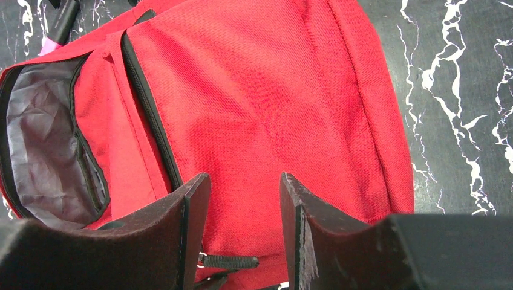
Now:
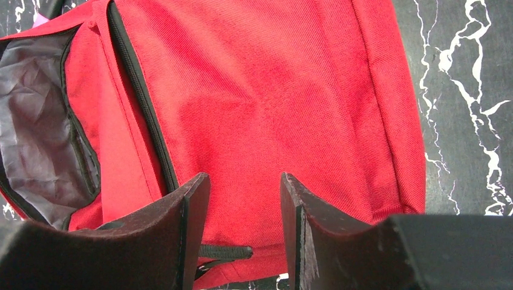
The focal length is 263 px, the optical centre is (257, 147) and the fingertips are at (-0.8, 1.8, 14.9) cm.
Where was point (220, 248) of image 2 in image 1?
[228, 258]
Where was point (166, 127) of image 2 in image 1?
[176, 147]
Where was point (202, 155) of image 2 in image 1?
[209, 172]
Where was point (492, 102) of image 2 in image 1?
[471, 117]
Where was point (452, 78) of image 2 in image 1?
[434, 95]
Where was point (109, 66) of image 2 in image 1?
[121, 91]
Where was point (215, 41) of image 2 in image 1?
[219, 68]
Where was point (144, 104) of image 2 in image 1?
[155, 126]
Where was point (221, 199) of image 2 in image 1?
[226, 211]
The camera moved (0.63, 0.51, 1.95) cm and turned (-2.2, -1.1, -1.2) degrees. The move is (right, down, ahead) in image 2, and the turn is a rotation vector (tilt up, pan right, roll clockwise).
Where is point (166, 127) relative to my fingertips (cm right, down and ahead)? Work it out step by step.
Same point in image 1: (176, 147)
Lens distortion: small
Without the rotation = (176, 147) rotated by (2.2, 1.1, 1.2) degrees = (182, 135)
Disparity in x = 182 − 166 = 16 px
Pixels from centre = 182 − 257 = -75 px
Depth = (focal length × move right − pixels from centre × move ahead) / disparity = (263 × 0.63 − (-75) × 1.95) / 16 = (165.69 − (-146.25)) / 16 = 311.94 / 16 = 19.5 cm
Right of the camera = (x − centre x) × depth / focal length = (166 − 257) × 19.5 / 263 = -6.7 cm
Down from the camera = (y − centre y) × depth / focal length = (127 − 147) × 19.5 / 263 = -1.5 cm
From the fingertips = (right, down, depth) − fingertips = (-6.7, -1.5, 19.5) − (-0.8, 1.8, 14.9) = (-5.9, -3.3, 4.6) cm
Between the fingers? no
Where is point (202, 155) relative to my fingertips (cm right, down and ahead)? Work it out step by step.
Same point in image 1: (209, 172)
Lens distortion: small
Without the rotation = (209, 172) rotated by (2.2, 1.1, 1.2) degrees = (214, 161)
Disparity in x = 214 − 202 = 12 px
Pixels from centre = 214 − 257 = -43 px
Depth = (focal length × move right − pixels from centre × move ahead) / disparity = (263 × 0.63 − (-43) × 1.95) / 12 = (165.69 − (-83.85)) / 12 = 249.54 / 12 = 20.8 cm
Right of the camera = (x − centre x) × depth / focal length = (202 − 257) × 20.8 / 263 = -4.3 cm
Down from the camera = (y − centre y) × depth / focal length = (155 − 147) × 20.8 / 263 = 0.6 cm
From the fingertips = (right, down, depth) − fingertips = (-4.3, 0.6, 20.8) − (-0.8, 1.8, 14.9) = (-3.5, -1.2, 5.9) cm
Between the fingers? no
